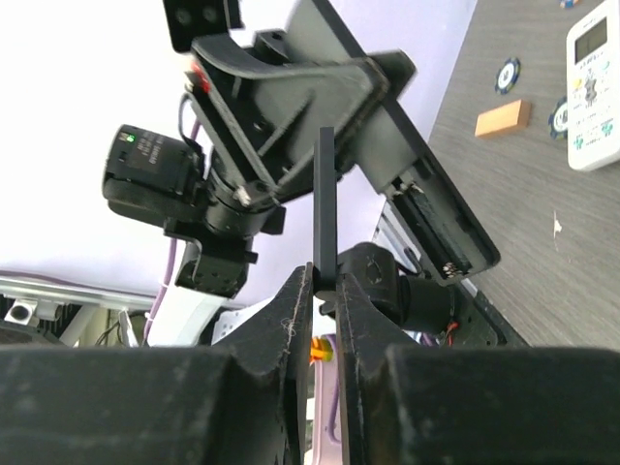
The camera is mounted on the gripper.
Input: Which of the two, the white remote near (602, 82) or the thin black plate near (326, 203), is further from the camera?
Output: As for the white remote near (602, 82) and the thin black plate near (326, 203), the farther away is the white remote.
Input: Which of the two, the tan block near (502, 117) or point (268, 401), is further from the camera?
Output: As for the tan block near (502, 117) and point (268, 401), the farther away is the tan block near (502, 117).
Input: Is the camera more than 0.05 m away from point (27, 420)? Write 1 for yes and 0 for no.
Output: 0
